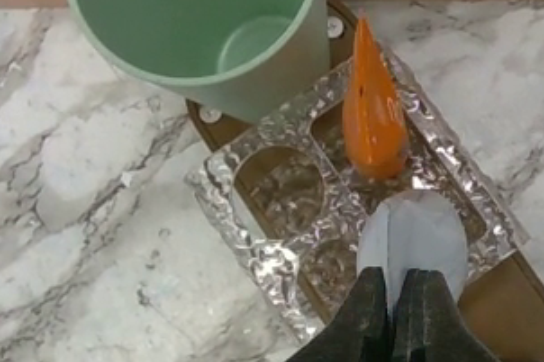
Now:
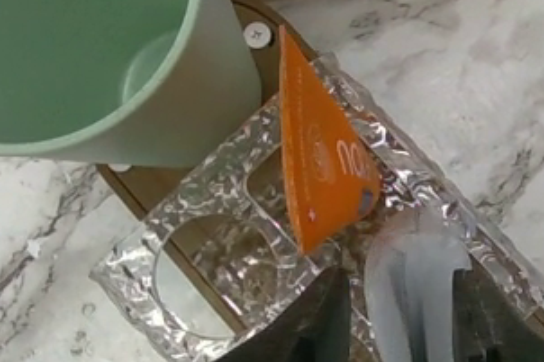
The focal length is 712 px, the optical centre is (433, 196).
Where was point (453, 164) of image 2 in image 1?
[477, 152]
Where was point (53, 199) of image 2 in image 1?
[146, 140]
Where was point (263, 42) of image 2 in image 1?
[336, 33]
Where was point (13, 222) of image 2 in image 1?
[112, 155]
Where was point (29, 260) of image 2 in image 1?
[121, 187]
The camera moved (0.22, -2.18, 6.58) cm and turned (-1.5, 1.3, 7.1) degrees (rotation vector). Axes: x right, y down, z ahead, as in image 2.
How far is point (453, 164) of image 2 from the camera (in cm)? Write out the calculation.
Match in image 1: (477, 152)
Lens distortion: small
With the camera's turn undone = (477, 152) rotated by (1.5, -1.3, -7.1) degrees = (454, 129)
Disparity in y = 129 - 164 = -35 px
Pixels from centre = 129 - 196 = -67 px
Depth = (focal length * move down - pixels from centre * move ahead) / disparity = (712 * (-2.18) - (-67) * 6.58) / (-35) = (-1552.16 - (-440.86)) / (-35) = -1111.3 / (-35) = 31.8 cm
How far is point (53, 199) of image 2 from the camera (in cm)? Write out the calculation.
Match in image 1: (146, 140)
Lens distortion: small
With the camera's turn undone = (146, 140) rotated by (1.5, -1.3, -7.1) degrees = (121, 158)
Disparity in x = 121 - 53 = 68 px
Pixels from centre = 121 - 433 = -312 px
Depth = (focal length * move right - pixels from centre * move ahead) / disparity = (712 * 0.22 - (-312) * 6.58) / 68 = (156.64 - (-2052.96)) / 68 = 2209.6 / 68 = 32.5 cm
